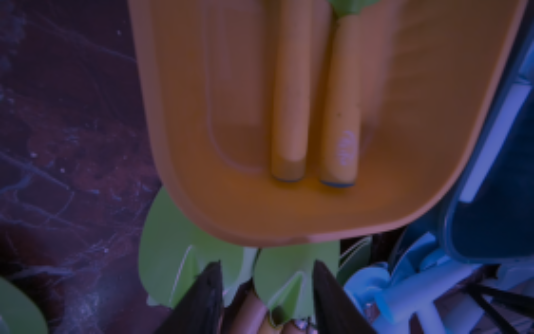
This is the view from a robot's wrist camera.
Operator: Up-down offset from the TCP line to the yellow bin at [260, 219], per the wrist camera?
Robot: Up by 1.7 cm
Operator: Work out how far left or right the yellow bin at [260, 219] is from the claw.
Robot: Left by 0.3 cm
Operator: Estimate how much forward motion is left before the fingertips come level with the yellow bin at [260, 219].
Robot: About 1.7 cm
